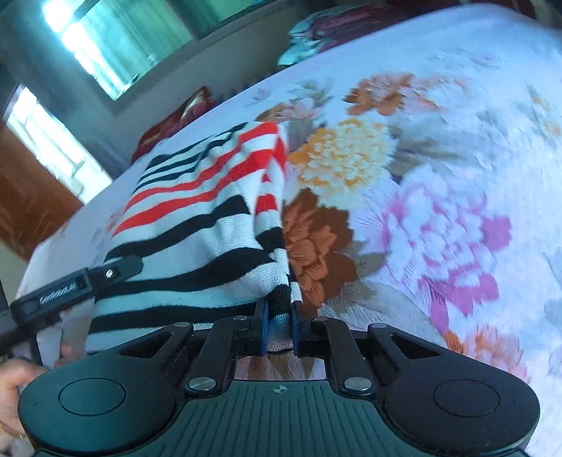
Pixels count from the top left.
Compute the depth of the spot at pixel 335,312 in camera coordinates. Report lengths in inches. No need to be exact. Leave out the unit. 6
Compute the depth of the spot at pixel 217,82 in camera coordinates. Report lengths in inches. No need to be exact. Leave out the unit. 65
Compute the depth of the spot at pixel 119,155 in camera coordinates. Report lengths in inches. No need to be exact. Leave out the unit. 71
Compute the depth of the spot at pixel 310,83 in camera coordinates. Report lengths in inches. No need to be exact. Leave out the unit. 15
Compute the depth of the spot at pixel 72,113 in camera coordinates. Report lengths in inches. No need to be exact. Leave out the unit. 55
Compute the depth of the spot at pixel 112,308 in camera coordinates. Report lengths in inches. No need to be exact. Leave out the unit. 7
